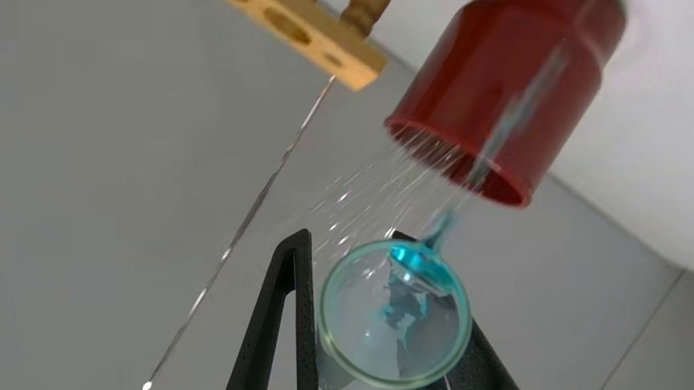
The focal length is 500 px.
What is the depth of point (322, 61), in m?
0.22
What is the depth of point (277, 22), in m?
0.21
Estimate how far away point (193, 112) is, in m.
0.40
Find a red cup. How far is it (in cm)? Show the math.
Position in the image: (518, 30)
Opposite edges: (445, 31), (582, 115)
Apparent size = √((582 - 445)² + (115 - 31)²) = 161 px
Physical size ≈ 7.3 cm
Distance = focal length × physical size / apparent size = 500 × 7.3 / 161 = 22.7 cm
